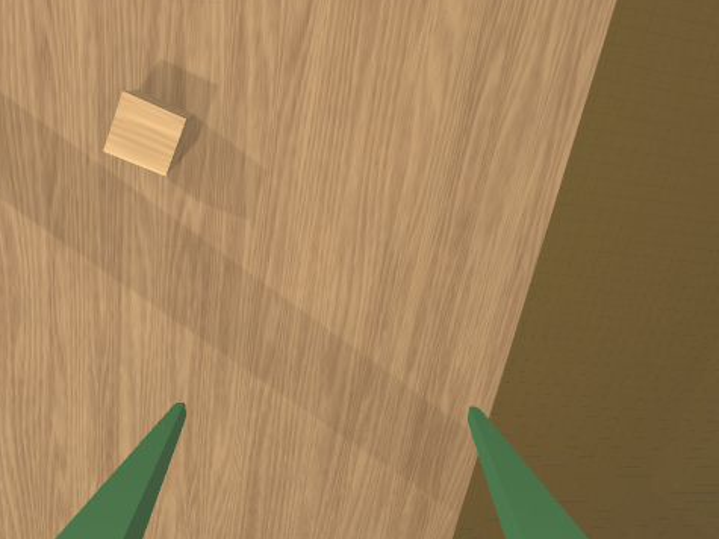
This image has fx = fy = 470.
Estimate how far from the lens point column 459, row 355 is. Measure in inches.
17.2 in
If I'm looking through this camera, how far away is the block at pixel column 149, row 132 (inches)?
10.9 in
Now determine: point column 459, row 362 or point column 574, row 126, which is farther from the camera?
point column 459, row 362
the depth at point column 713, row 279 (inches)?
51.0 in
